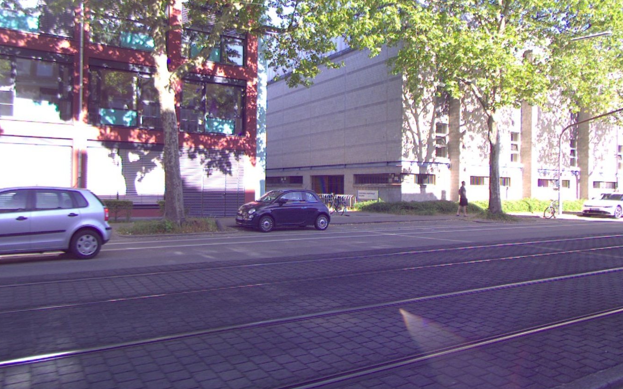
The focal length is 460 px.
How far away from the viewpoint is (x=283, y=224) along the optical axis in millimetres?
17503

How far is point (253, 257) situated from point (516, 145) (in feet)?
98.8

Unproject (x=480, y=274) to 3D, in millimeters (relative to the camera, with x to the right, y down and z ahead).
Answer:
(2635, 1194, 7345)

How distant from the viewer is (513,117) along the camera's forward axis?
110ft

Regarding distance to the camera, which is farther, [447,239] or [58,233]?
[447,239]

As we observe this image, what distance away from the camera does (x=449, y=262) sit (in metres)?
8.31

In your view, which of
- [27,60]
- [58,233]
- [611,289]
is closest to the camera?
[611,289]

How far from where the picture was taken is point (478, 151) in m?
31.1

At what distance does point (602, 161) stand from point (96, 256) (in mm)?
42691

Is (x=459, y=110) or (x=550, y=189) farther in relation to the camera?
(x=550, y=189)

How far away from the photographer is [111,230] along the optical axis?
9.56 metres

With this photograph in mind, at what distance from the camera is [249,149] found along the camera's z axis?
2172 cm

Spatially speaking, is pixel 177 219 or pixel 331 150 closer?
pixel 177 219

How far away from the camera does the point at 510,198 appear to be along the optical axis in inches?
1210

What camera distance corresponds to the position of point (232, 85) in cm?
2150

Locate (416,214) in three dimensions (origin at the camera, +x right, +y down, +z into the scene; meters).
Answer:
(5.18, 0.95, 23.19)

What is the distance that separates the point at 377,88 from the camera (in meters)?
28.6

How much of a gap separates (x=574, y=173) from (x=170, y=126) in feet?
113

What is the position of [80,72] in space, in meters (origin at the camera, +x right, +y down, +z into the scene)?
(-9.18, -4.65, 17.59)

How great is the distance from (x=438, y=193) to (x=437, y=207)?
2422 mm

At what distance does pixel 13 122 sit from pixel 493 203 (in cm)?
2212

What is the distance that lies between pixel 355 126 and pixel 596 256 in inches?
860

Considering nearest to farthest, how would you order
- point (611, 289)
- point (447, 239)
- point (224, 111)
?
point (611, 289) < point (447, 239) < point (224, 111)
